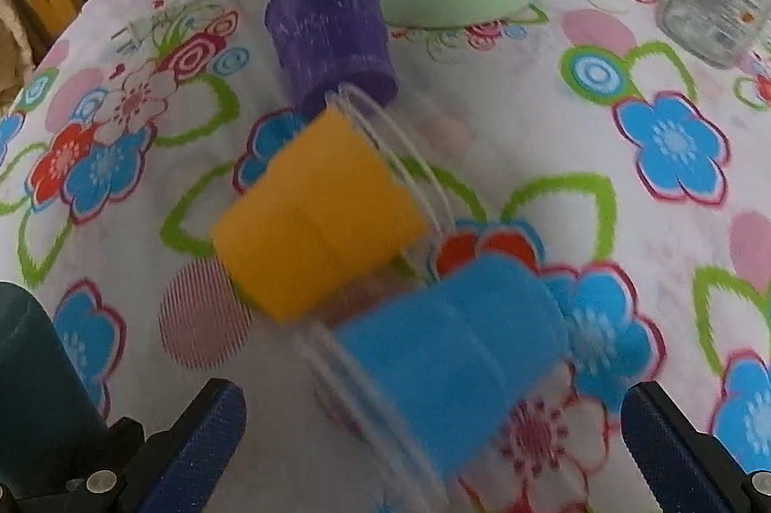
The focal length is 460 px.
Is the blue cup @ (450,356) too wide for gripper fingers that max out at 2.3 cm? Write 1 for yes and 0 for no. -> 1
In this image, would the blue cup @ (450,356) be right or left of the orange cup @ (317,222)? -> right
Versus the blue cup @ (450,356), is the purple cup @ (328,33) further right or further left in the image? -> left
In comparison to the blue cup @ (450,356), how is the purple cup @ (328,33) placed relative to the camera: closer or farther? -> farther
